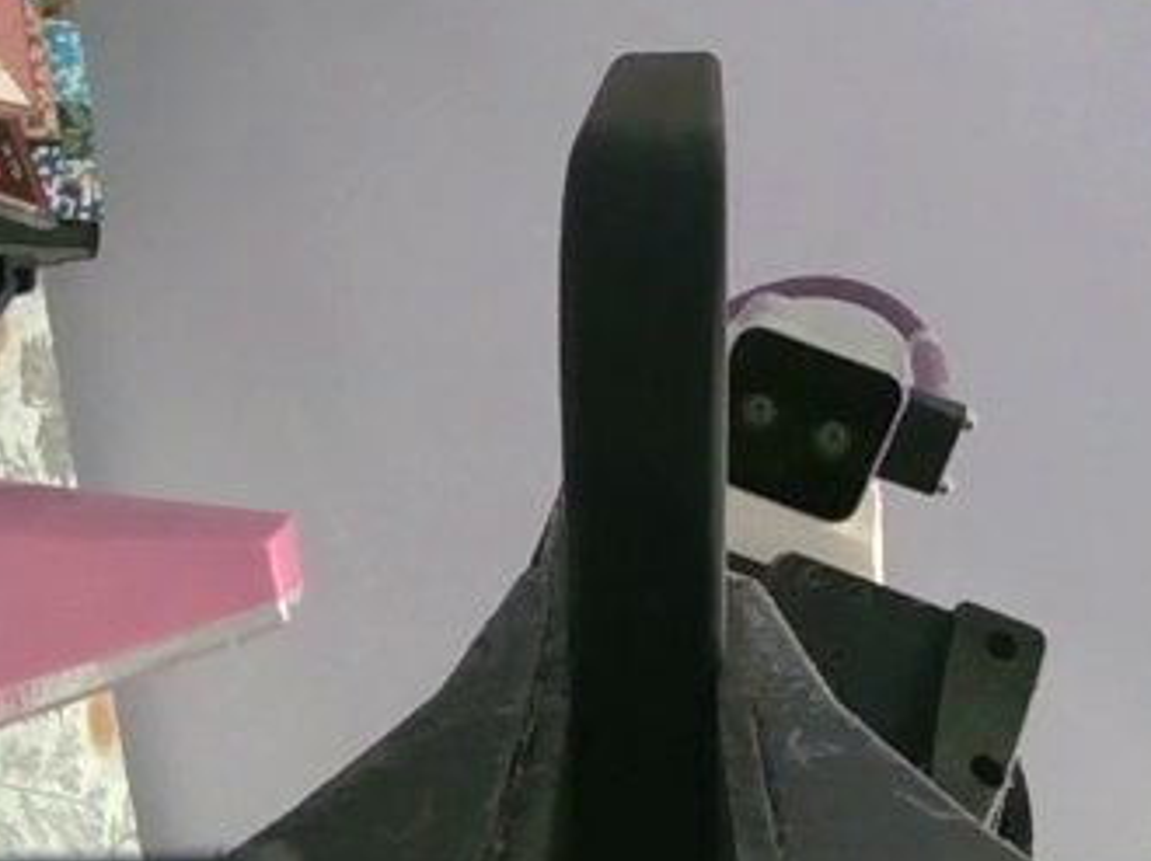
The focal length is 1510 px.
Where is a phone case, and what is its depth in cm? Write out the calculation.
Location: (643, 399)
Edge pixels: (570, 643), (720, 642)
Apparent span = sqrt((720 - 570)**2 + (643 - 642)**2) = 150 px
True span ~ 1.0 cm
Distance = focal length * true span / apparent span = 1510 * 1.0 / 150 = 10.1 cm
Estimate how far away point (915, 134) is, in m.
0.897
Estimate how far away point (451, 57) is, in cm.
89.4
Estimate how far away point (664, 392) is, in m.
0.100
